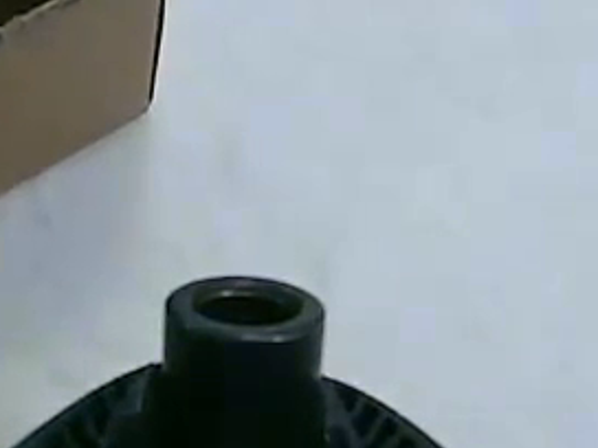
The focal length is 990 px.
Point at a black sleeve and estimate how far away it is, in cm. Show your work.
Position in the image: (245, 337)
Edge pixels: (159, 441), (326, 441)
Apparent span = 326 − 159 = 167 px
Actual span ≈ 2.1 cm
Depth = focal length × actual span ÷ apparent span = 990 × 2.1 ÷ 167 = 12.4 cm
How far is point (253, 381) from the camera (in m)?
0.12
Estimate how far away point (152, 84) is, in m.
0.20
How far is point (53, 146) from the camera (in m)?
0.19
